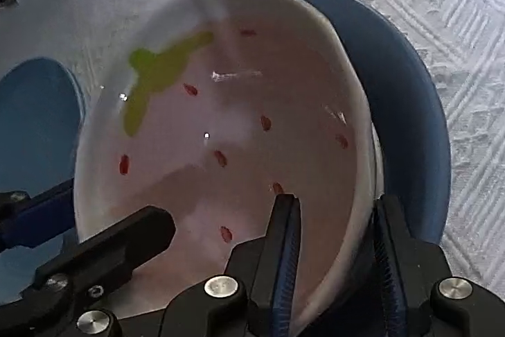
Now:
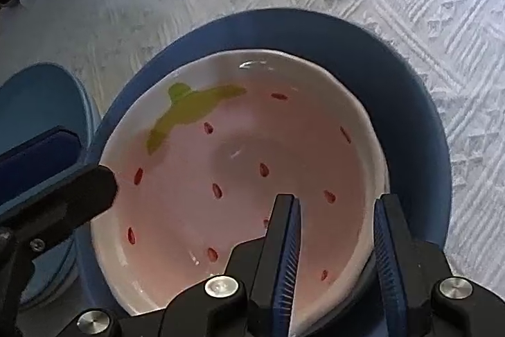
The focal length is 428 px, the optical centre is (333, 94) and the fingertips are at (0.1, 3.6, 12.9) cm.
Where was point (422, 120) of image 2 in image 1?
[420, 103]
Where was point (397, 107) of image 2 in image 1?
[395, 89]
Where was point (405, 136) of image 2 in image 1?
[403, 120]
